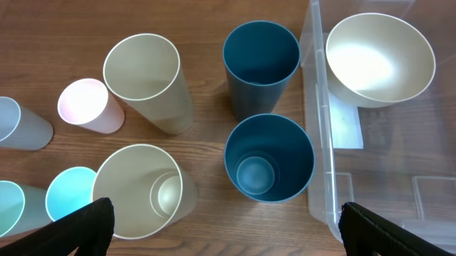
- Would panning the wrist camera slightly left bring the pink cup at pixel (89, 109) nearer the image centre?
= yes
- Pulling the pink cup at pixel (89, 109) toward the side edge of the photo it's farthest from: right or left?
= right
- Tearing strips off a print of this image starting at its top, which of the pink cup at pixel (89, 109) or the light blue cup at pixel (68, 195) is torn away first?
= the pink cup
